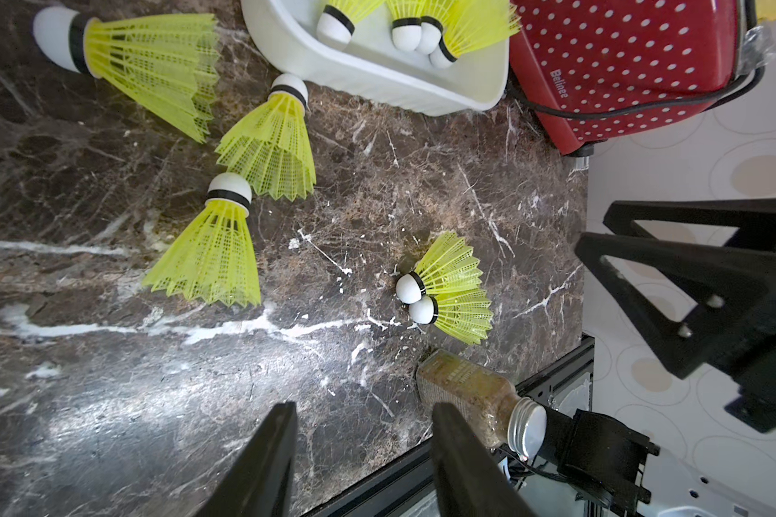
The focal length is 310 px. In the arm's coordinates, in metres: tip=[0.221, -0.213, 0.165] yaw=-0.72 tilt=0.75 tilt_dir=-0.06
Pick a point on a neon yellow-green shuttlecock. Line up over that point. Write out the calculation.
Neon yellow-green shuttlecock: at (207, 268)
Spot straight below the gripper: (233, 311)
Error right in the image ~ -0.025 m
Error up in the image ~ 0.035 m
Image right, in the arm's axes = (cos(yaw), sin(yaw)) = (cos(-0.72), sin(-0.72)) = (0.752, -0.659)
Image up, in the arm's axes = (-sin(yaw), cos(yaw)) = (0.659, 0.752)
Move = error right * image right + error up * image up = -0.025 * (0.752, -0.659) + 0.035 * (0.659, 0.752) = (0.004, 0.043) m
Goal = tip + move = (0.221, -0.213) + (0.004, 0.043) = (0.225, -0.170) m
Length of the move = sqrt(0.004**2 + 0.043**2) = 0.043 m
Lined up before moving (within 0.02 m)? 0.043 >= 0.02, so no
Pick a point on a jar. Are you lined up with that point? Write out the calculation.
Jar: at (505, 419)
Spot straight below the gripper: (233, 311)
Error right in the image ~ 0.197 m
Error up in the image ~ -0.099 m
Image right, in the arm's axes = (cos(yaw), sin(yaw)) = (cos(-0.72), sin(-0.72)) = (0.752, -0.659)
Image up, in the arm's axes = (-sin(yaw), cos(yaw)) = (0.659, 0.752)
Move = error right * image right + error up * image up = 0.197 * (0.752, -0.659) + (-0.099) * (0.659, 0.752) = (0.083, -0.204) m
Goal = tip + move = (0.221, -0.213) + (0.083, -0.204) = (0.304, -0.417) m
Length of the move = sqrt(0.083**2 + (-0.204)**2) = 0.220 m
Lined up (within 0.02 m)? 0.220 >= 0.02, so no
